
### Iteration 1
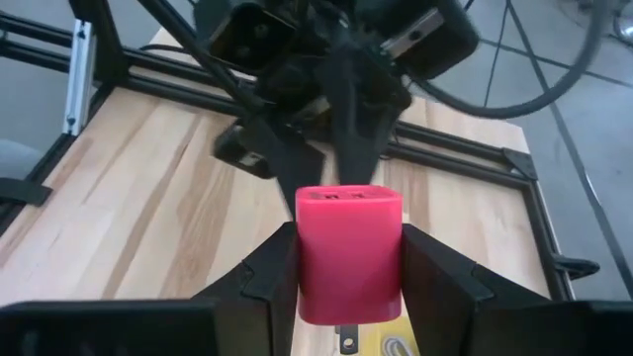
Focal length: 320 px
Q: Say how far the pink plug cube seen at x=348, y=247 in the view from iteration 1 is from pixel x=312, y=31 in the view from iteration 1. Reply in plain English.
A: 14 centimetres or so.

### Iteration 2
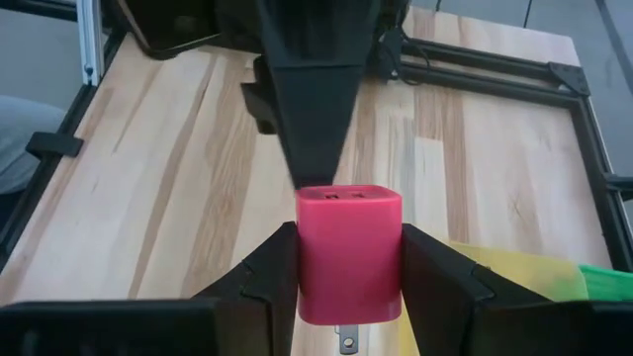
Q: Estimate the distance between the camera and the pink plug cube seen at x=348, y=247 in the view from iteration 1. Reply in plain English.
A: The pink plug cube seen at x=348, y=247 in the view from iteration 1 sits about 9 centimetres away.
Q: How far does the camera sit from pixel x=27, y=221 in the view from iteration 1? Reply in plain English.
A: 37 centimetres from the camera.
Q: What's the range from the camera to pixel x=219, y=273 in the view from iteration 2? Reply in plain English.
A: It's roughly 36 centimetres from the lens.
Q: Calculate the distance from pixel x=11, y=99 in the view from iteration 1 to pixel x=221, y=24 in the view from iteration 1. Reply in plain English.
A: Just about 48 centimetres.
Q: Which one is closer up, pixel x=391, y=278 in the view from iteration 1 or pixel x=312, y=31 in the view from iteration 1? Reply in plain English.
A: Pixel x=391, y=278 in the view from iteration 1 sits closer.
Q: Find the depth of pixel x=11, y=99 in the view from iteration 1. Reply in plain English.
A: Its depth is about 46 centimetres.
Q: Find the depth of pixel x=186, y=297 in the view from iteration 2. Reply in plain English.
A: It's about 35 centimetres away.
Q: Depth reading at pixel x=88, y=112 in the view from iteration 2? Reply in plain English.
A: It's roughly 42 centimetres from the lens.
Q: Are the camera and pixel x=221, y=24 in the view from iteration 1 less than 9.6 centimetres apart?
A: Nope.
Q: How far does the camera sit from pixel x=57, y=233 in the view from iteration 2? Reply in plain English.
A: The depth is 36 centimetres.
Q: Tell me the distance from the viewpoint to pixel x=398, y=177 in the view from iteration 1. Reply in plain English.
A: Roughly 54 centimetres from the viewpoint.
